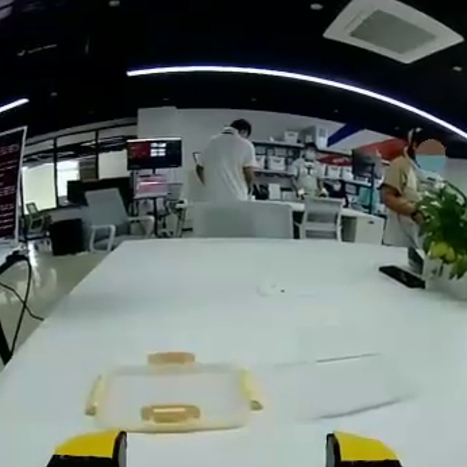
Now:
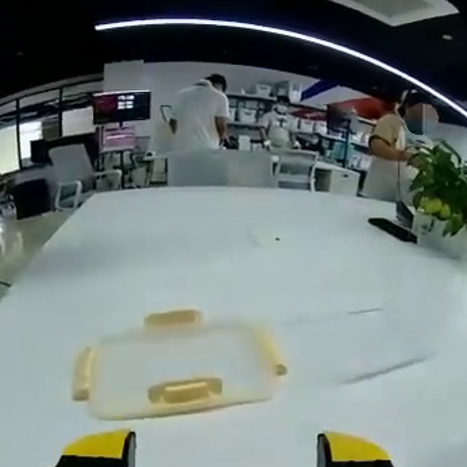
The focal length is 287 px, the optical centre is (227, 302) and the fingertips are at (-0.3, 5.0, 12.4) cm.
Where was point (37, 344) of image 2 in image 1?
[60, 371]
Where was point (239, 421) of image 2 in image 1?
[217, 443]
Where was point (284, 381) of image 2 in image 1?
[258, 414]
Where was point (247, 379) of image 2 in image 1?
[224, 411]
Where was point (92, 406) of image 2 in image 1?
[98, 420]
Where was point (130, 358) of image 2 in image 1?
[133, 386]
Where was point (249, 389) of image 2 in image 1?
[224, 418]
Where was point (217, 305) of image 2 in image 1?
[215, 349]
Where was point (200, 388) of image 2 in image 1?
[181, 412]
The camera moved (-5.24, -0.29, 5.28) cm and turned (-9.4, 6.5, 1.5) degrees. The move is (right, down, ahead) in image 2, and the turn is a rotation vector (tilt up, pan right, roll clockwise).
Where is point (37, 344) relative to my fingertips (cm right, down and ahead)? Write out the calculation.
Same point in image 1: (60, 371)
Lens distortion: too large to triangulate
Depth: about 27.7 cm
Right of the camera: about -22.2 cm
Down from the camera: about 4.9 cm
From the fingertips = (right, down, depth) - fingertips = (-22.2, 4.9, 27.7) - (-0.3, 5.0, 12.4) = (-21.9, -0.1, 15.3) cm
Between the fingers? no
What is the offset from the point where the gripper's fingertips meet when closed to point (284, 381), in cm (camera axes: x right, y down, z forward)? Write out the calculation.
Same point in image 1: (258, 414)
Lens distortion: small
Corrected for the turn = (258, 414) rotated by (9.4, -6.5, -1.5) degrees = (227, 362)
Parallax in x = 227 - 284 = -57 px
Pixels from centre = 227 - 227 = 0 px
Depth = (focal length * move right - pixels from centre * move ahead) / parallax = (287 * (-5.24) - 0 * 5.28) / (-57) = (-1503.88 - 0) / (-57) = -1503.88 / (-57) = 26.4 cm
Right of the camera: about 5.4 cm
Down from the camera: about 7.5 cm
From the fingertips = (right, down, depth) - fingertips = (5.4, 7.5, 26.4) - (-0.3, 5.0, 12.4) = (5.7, 2.5, 14.0) cm
Between the fingers? no
